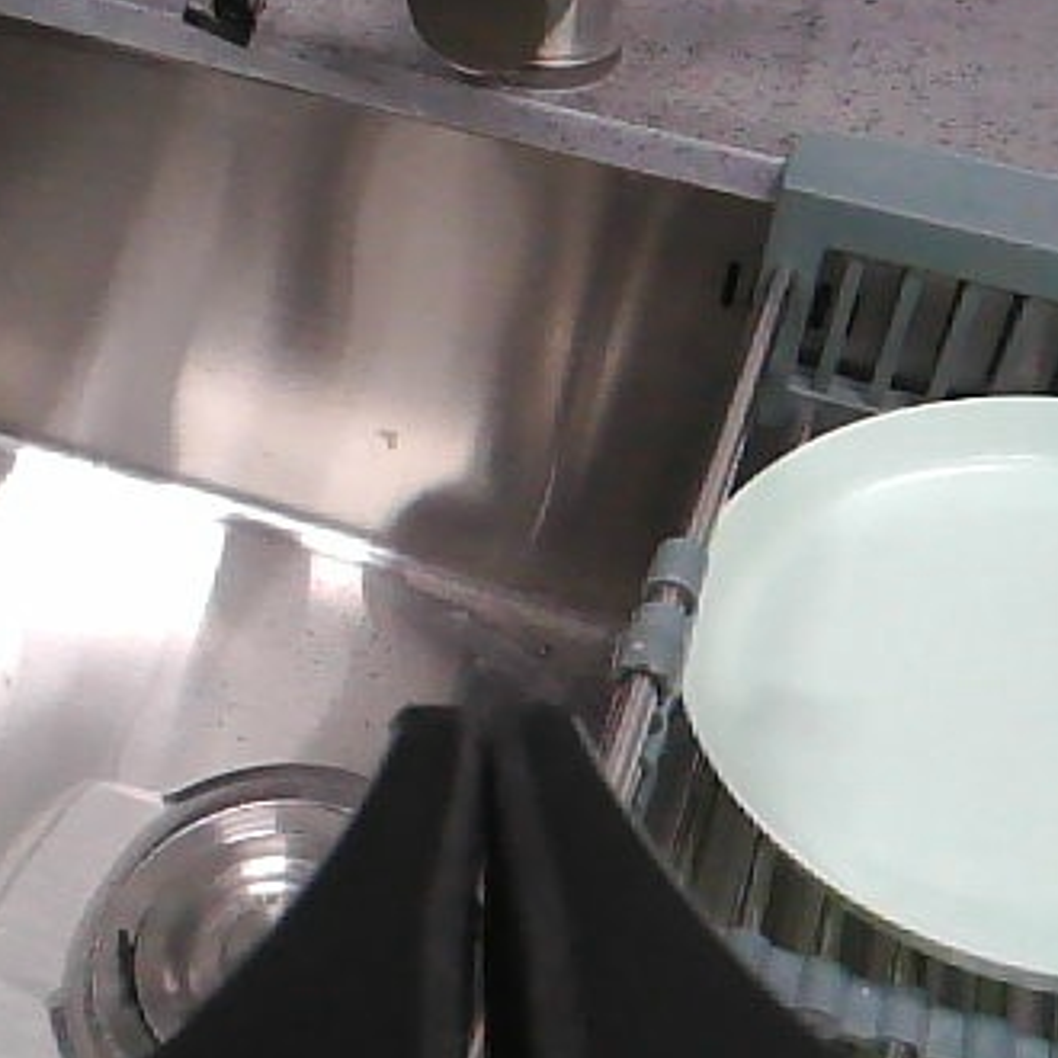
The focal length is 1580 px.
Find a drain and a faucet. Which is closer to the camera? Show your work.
Drain: at (206, 883), depth ≈ 51.3 cm
Faucet: at (504, 24), depth ≈ 44.1 cm
Depths: 44.1 < 51.3
Closer: faucet
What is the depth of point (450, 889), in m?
0.09
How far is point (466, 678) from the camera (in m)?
0.58
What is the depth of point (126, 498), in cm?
63.9
